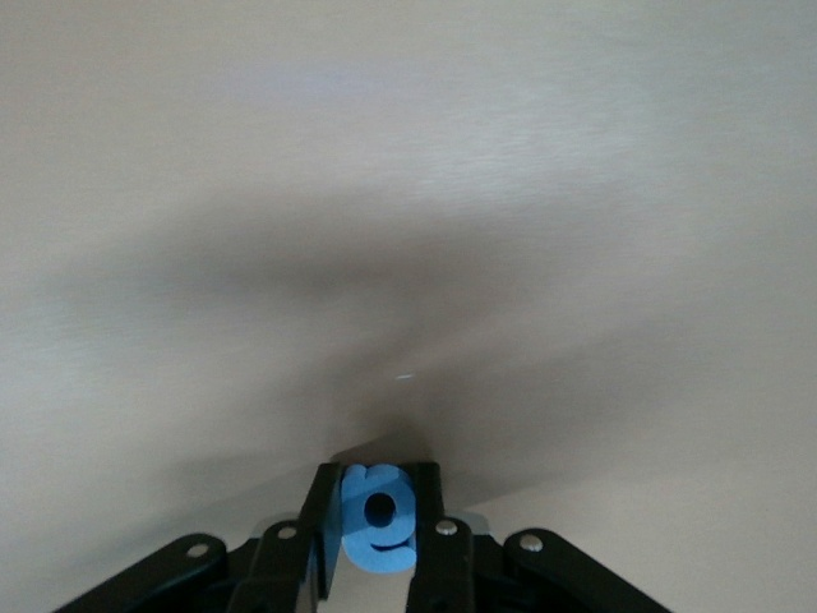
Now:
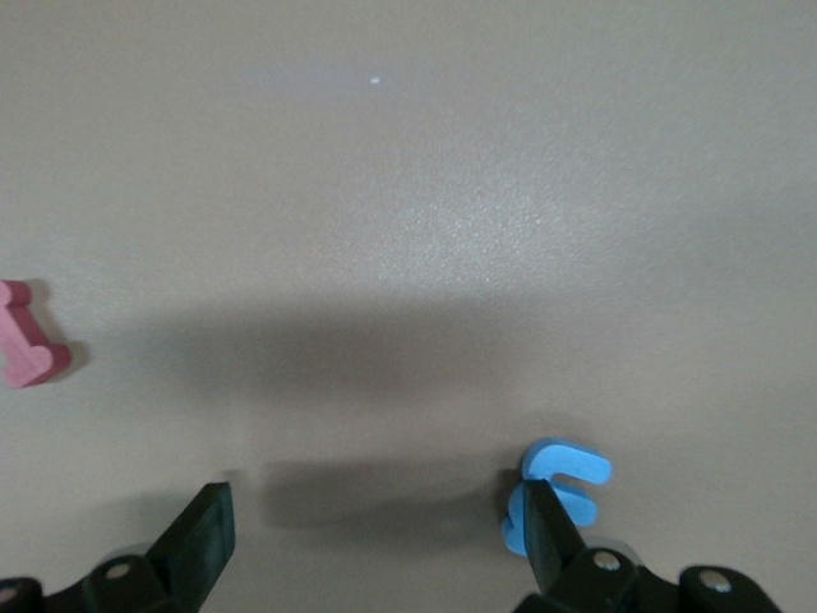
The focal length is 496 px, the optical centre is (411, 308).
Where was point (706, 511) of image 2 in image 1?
out of view
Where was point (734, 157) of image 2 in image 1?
[747, 385]
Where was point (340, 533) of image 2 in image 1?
out of view
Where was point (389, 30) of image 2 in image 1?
[386, 333]
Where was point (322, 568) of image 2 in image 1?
out of view
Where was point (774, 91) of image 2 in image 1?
[779, 315]
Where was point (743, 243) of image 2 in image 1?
[766, 460]
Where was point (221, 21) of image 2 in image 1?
[220, 357]
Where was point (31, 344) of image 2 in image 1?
out of view
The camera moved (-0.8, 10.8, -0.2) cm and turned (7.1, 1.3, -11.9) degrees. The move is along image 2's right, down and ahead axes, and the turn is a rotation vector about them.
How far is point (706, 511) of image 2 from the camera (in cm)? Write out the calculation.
Match in image 1: out of view, so can't triangulate
Depth by eye ≈ 15.3 cm
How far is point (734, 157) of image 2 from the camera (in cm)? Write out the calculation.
Match in image 1: (747, 385)
Lens distortion: small
With the camera's turn undone = (747, 385) rotated by (-7.1, -1.3, 11.9) degrees = (713, 516)
Parallax in y = 516 - 157 = 359 px
Pixels from centre = 516 - 308 = 208 px
Depth = (focal length * move down - pixels from centre * move ahead) / parallax = (496 * 10.8 - 208 * (-0.2)) / 359 = (5356.8 - (-41.6)) / 359 = 5398.4 / 359 = 15.0 cm
